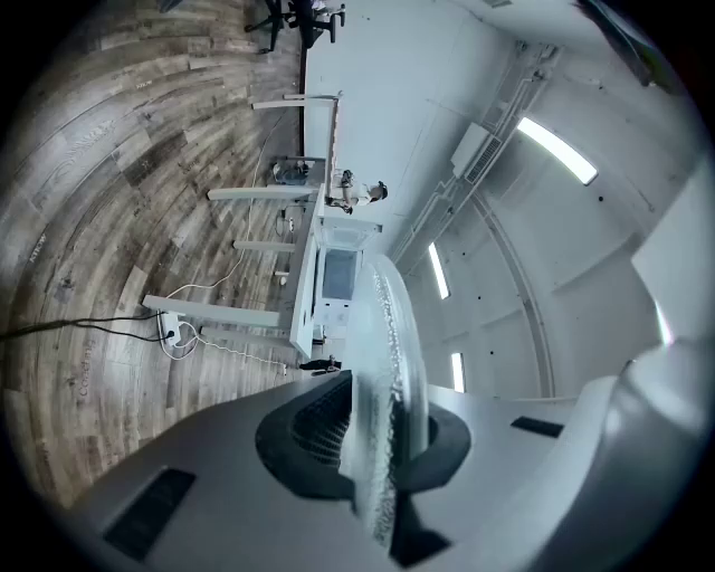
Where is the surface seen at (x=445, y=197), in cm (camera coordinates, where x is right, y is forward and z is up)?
(180.3, 299.4, 186.0)

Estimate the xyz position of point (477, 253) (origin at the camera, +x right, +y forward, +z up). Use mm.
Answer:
(2398, 2917, 689)

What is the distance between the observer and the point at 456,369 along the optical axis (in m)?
2.237

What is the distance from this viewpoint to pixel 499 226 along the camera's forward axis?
2.171m

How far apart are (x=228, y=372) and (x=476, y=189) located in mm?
4407

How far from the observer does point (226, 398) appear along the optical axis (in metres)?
1.005

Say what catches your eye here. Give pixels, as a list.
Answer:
- plate (392,334)

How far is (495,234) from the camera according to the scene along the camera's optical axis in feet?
7.627

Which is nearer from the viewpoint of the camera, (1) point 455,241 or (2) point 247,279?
(2) point 247,279

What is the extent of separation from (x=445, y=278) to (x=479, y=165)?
6.855ft

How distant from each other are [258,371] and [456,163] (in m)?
4.533

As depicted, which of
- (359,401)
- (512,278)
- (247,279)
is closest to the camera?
(359,401)

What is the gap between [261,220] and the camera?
5.224ft

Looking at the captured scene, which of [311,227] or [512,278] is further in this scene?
[512,278]

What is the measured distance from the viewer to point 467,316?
3.082m

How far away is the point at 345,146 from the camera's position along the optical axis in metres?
2.571

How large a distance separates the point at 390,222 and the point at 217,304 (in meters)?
4.133

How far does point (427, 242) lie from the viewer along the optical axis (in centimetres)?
404.8
